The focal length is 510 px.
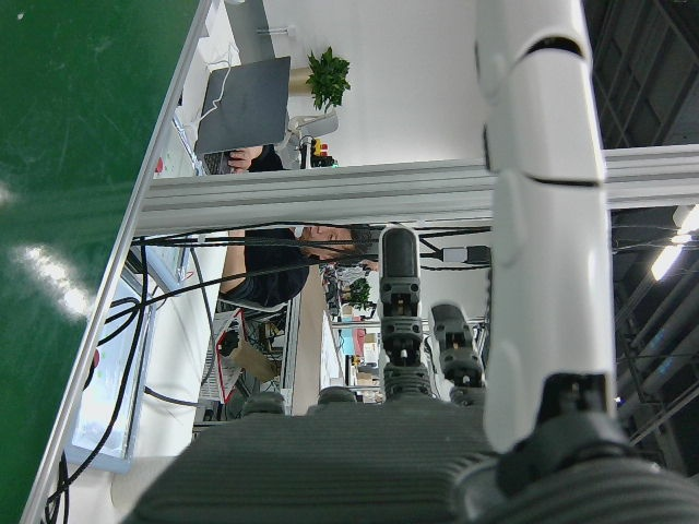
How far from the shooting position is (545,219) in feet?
0.258

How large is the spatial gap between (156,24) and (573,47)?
1.311 ft

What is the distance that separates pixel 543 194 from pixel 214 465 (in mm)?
70

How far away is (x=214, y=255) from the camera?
1.303 meters

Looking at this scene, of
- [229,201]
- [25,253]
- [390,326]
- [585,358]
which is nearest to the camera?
[585,358]

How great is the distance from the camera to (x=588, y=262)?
76 millimetres

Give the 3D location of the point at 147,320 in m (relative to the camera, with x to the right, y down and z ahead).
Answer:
(-0.363, 0.098, 0.905)

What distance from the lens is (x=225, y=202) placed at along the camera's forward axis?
21.13 inches

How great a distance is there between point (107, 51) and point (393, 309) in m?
0.251

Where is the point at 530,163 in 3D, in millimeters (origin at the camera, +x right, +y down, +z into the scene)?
(29, -17, 82)

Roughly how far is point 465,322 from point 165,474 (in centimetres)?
15.6

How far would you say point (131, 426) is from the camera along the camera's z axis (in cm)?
83.0

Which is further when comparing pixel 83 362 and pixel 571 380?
pixel 83 362

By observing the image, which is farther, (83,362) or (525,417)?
(83,362)

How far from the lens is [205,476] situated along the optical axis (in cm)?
8.4

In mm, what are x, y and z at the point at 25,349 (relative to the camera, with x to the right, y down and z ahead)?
(-153, 40, 237)

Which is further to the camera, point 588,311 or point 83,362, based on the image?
point 83,362

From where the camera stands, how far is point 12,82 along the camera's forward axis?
0.232 m

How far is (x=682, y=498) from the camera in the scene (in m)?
0.067

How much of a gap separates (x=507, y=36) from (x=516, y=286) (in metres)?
0.045

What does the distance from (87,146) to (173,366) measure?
2.700 ft

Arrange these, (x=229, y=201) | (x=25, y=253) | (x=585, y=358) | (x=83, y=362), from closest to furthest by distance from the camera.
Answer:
(x=585, y=358)
(x=25, y=253)
(x=83, y=362)
(x=229, y=201)

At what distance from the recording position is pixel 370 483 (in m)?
0.081
